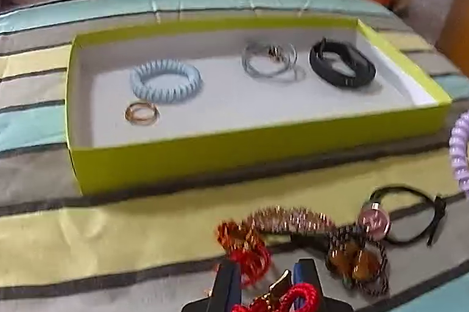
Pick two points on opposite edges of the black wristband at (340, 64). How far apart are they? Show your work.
Physical size ~ 6.2 cm
Opposite edges: (311, 48), (371, 81)
Size in the image = sqrt((371 - 311)**2 + (81 - 48)**2) = 68 px
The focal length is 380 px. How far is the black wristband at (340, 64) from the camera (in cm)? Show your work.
Depth = focal length * physical size / size in the image = 380 * 6.2 / 68 = 34.6 cm
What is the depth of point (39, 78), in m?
0.266
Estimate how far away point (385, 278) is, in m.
0.192
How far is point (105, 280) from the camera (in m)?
0.163
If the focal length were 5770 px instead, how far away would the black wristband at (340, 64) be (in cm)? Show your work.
Depth = focal length * physical size / size in the image = 5770 * 6.2 / 68 = 526.1 cm
